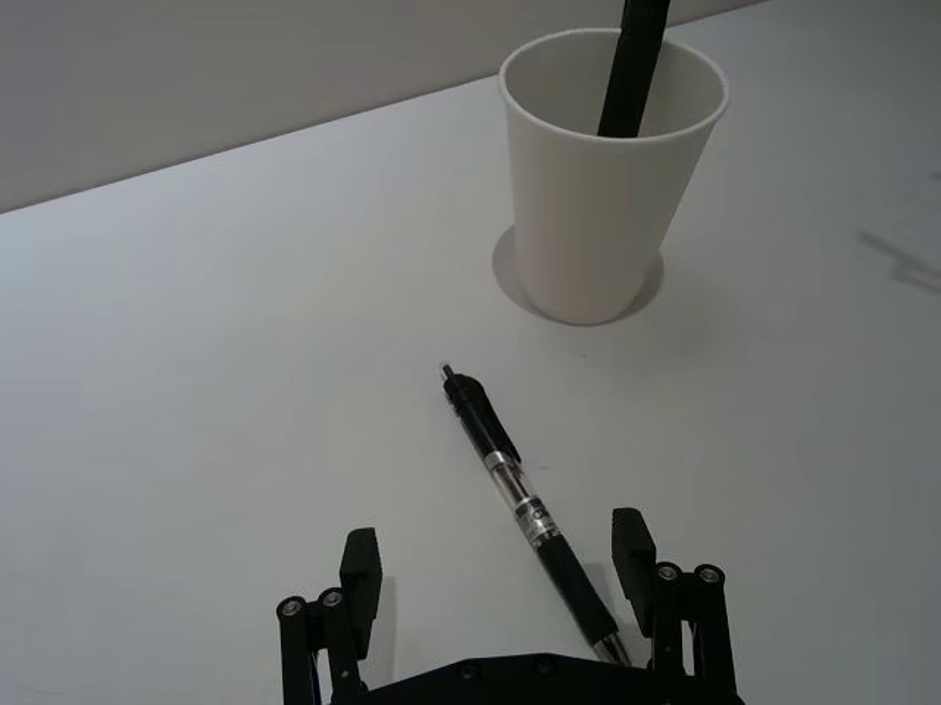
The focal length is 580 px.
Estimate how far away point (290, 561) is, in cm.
21.8
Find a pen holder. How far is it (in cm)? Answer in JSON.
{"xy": [610, 193], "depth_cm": 21.1}
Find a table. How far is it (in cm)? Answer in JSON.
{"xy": [222, 369], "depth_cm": 27.0}
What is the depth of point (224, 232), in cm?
33.0
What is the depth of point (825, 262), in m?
0.32
